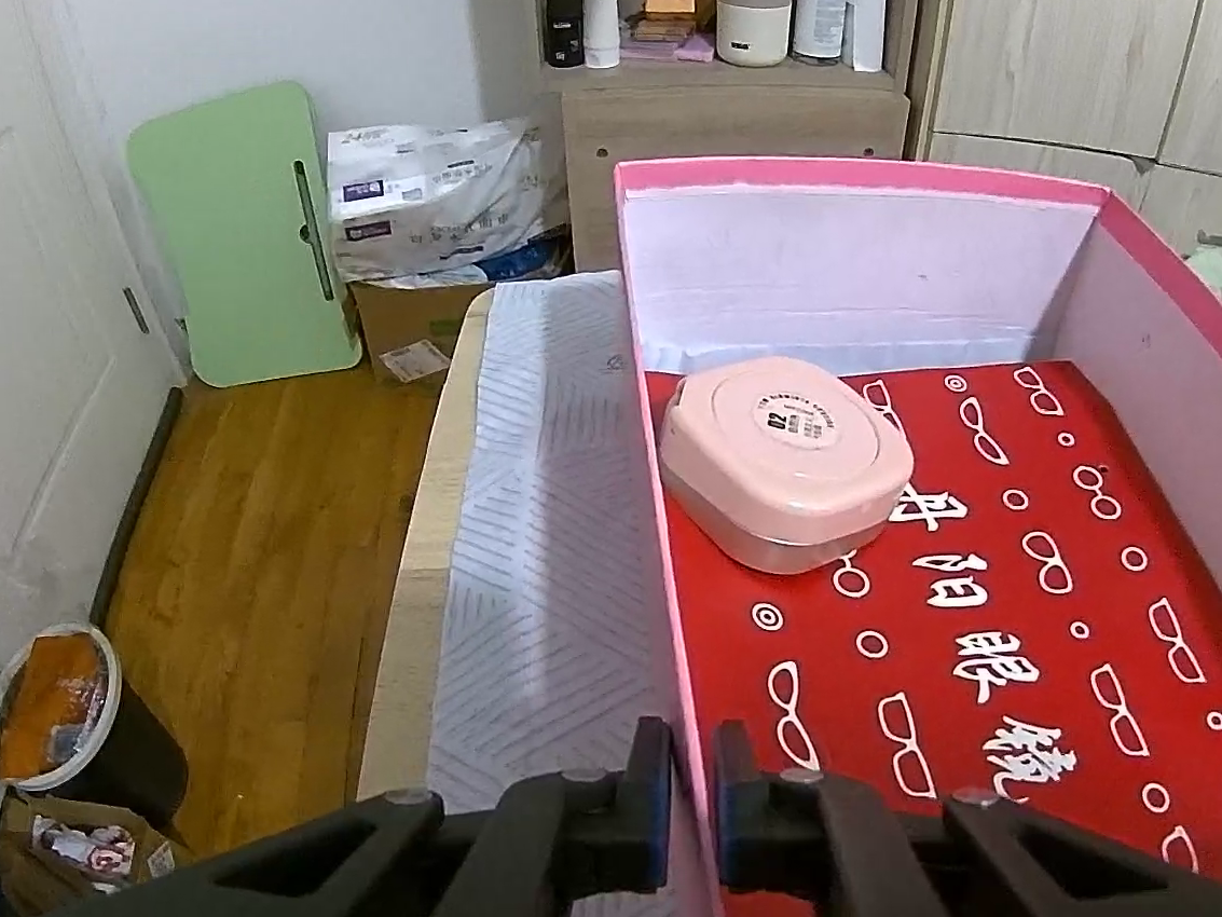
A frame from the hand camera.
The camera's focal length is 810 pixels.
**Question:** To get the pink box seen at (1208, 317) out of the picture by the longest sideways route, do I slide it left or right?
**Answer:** left

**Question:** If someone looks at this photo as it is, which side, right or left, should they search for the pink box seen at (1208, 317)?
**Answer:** right

